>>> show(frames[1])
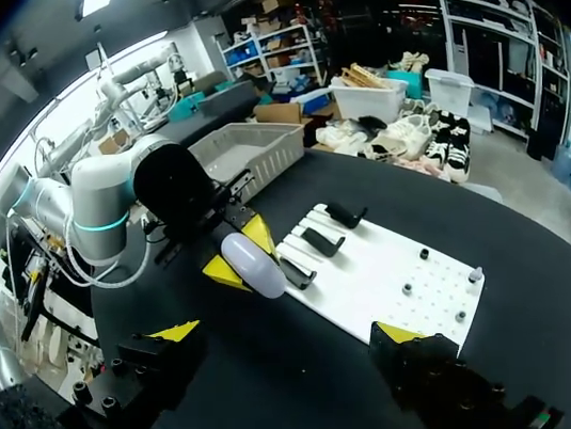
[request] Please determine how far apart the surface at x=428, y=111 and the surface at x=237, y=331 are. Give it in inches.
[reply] About 51.9 inches.
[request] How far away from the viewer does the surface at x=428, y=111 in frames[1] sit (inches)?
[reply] Close to 37.9 inches.
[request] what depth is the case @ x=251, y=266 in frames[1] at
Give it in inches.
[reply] Roughly 5.5 inches from the viewpoint.
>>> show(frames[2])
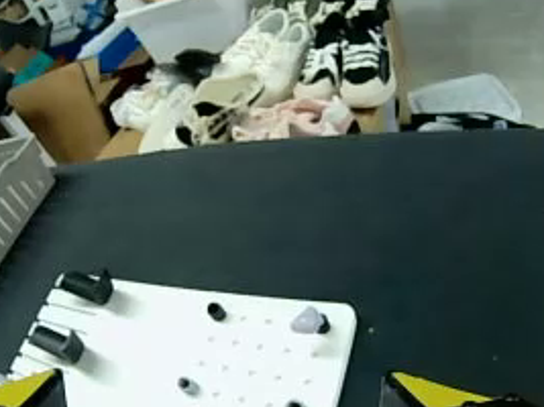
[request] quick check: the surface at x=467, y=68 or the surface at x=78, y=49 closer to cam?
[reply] The closer one is the surface at x=467, y=68.
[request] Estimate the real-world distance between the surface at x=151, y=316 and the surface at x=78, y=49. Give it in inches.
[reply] Roughly 135.6 inches in a straight line.
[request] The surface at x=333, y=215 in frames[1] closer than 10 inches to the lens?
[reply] No
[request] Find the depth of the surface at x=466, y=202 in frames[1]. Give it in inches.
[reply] That's 12.3 inches.
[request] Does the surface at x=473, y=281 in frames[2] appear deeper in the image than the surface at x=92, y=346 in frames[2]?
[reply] No
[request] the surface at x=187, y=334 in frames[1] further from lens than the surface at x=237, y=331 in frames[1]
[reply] No
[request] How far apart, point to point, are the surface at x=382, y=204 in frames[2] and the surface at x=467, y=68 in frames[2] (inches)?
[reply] Close to 65.6 inches.
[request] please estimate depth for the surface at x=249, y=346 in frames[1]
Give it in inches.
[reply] Maybe 9.9 inches.
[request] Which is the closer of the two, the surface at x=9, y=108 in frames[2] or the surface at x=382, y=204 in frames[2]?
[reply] Closer: the surface at x=382, y=204 in frames[2]
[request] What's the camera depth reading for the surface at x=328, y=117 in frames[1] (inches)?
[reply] Around 75.9 inches.
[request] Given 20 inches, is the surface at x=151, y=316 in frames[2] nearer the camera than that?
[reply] Yes
